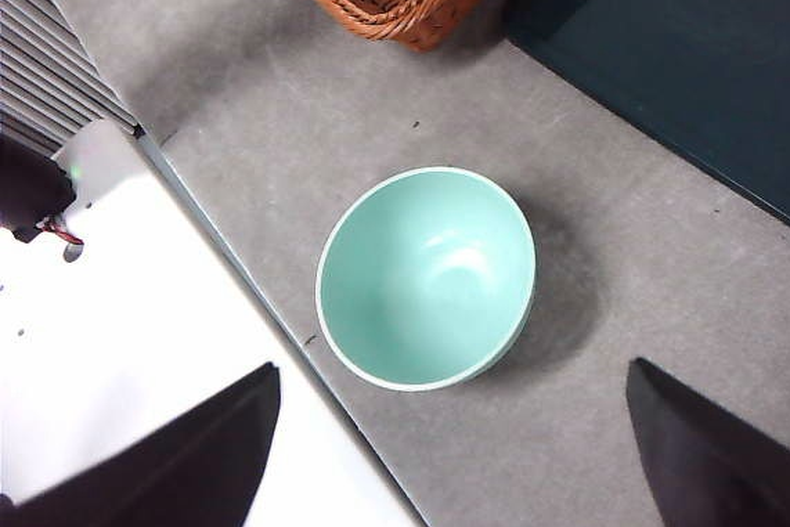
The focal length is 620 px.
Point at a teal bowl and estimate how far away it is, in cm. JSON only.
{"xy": [425, 274], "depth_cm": 37.5}
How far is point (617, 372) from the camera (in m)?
0.32
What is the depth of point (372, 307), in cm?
35.7
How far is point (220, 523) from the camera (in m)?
0.10
